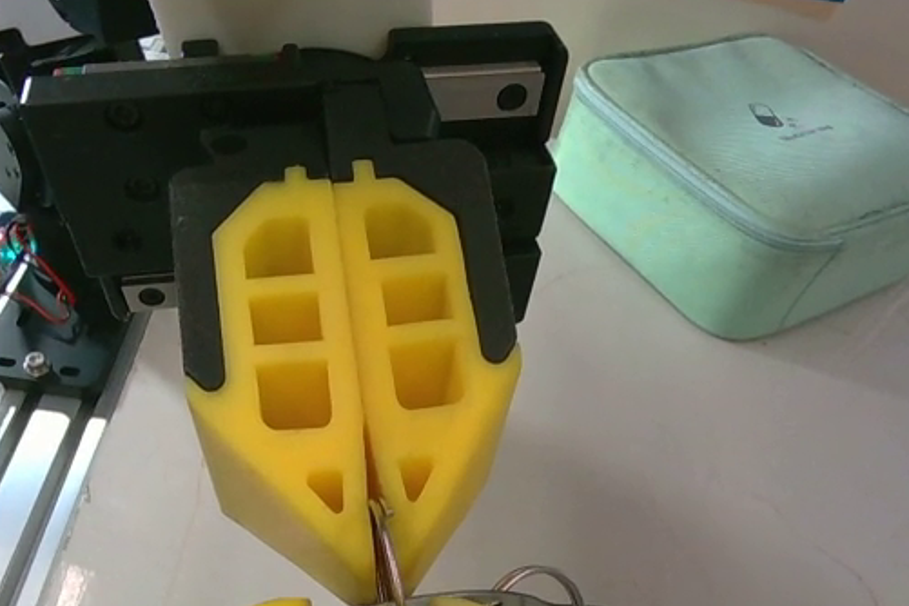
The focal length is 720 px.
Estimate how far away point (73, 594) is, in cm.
31.6
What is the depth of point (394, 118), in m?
0.121
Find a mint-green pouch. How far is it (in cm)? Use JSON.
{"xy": [746, 180], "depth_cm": 44.8}
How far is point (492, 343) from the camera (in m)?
0.107
